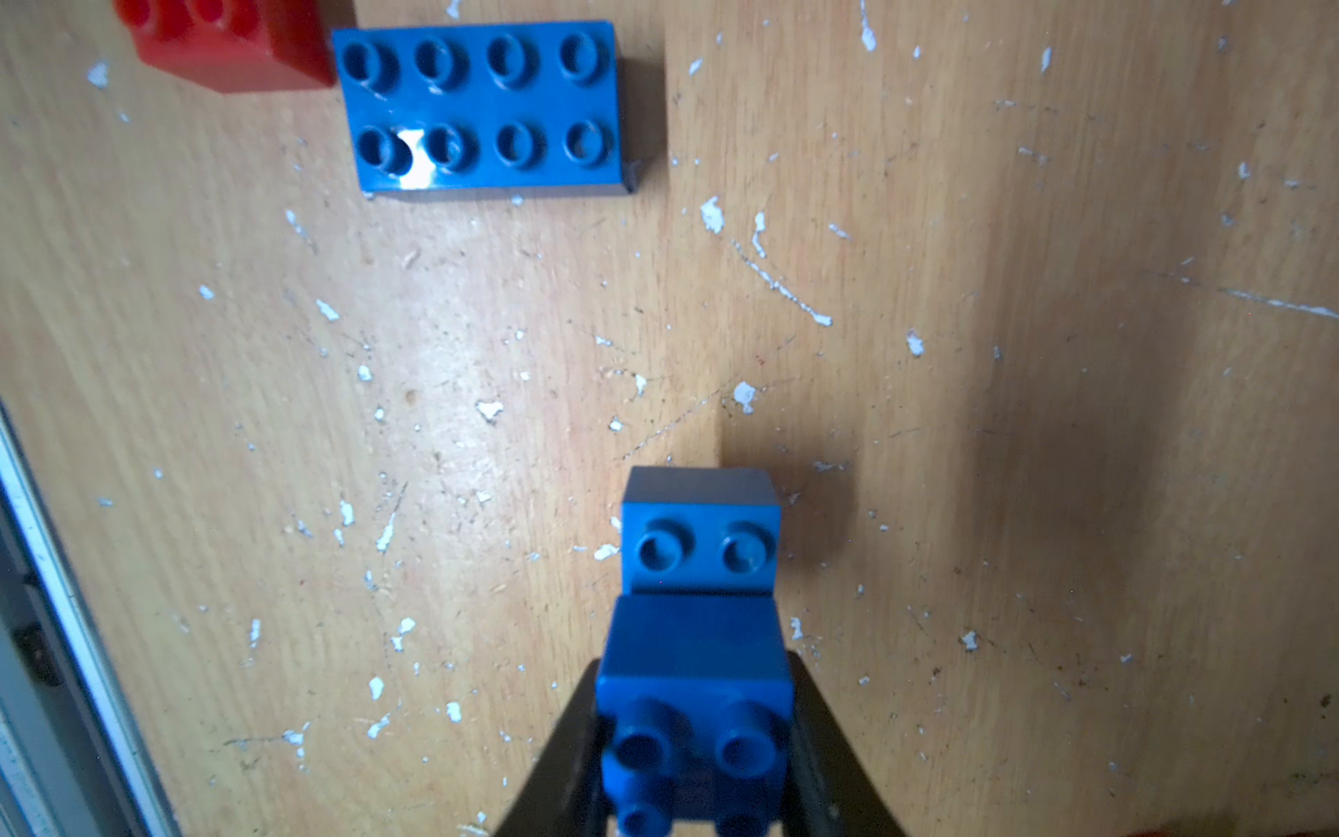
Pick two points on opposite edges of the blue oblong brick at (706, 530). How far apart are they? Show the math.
True size ≈ 3.1 cm
Edge pixels: (622, 530), (780, 531)
Size in the image = √((780 − 622)² + (531 − 530)²) = 158 px
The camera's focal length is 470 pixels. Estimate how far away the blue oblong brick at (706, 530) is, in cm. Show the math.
Depth = focal length × true size / size in the image = 470 × 3.1 / 158 = 9.2 cm
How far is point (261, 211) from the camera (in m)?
0.131
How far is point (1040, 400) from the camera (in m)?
0.143
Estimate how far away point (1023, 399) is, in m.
0.143
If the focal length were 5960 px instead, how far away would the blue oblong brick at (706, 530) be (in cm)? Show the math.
Depth = focal length × true size / size in the image = 5960 × 3.1 / 158 = 116.9 cm
